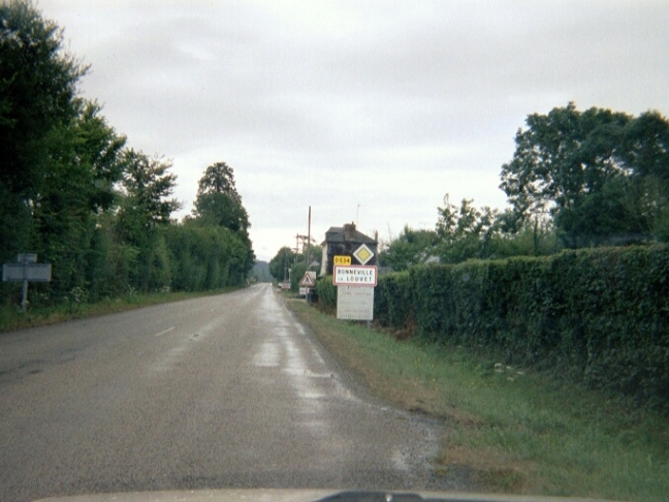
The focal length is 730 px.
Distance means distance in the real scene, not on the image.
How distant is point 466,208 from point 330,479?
27.6 meters

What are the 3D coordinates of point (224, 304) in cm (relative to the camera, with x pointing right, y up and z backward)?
(-718, -347, -4766)

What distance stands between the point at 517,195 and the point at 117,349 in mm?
22567

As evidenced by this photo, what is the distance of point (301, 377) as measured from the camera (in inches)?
511

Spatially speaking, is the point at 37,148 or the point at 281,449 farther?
the point at 37,148

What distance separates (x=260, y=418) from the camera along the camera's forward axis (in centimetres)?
888

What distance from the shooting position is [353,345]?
61.3 feet

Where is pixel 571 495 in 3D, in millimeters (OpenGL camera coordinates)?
(1834, -1890, -5660)

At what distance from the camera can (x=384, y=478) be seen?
6.26 m

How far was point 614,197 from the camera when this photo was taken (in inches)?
1023

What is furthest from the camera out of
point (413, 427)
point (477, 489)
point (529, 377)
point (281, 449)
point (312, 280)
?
point (312, 280)

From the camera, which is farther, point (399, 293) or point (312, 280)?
point (312, 280)

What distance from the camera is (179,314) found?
1304 inches

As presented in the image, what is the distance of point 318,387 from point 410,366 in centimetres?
306

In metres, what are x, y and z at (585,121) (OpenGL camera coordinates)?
(10.09, 5.20, -29.36)

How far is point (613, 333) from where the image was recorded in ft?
33.5

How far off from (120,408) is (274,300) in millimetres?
53397

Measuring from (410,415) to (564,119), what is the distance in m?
23.8

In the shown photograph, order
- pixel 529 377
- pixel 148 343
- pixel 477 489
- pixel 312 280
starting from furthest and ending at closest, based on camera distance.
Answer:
1. pixel 312 280
2. pixel 148 343
3. pixel 529 377
4. pixel 477 489

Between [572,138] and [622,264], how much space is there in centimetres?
2172

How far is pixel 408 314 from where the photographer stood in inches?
951

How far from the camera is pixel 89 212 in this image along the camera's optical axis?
110 feet

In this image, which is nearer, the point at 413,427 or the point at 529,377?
the point at 413,427
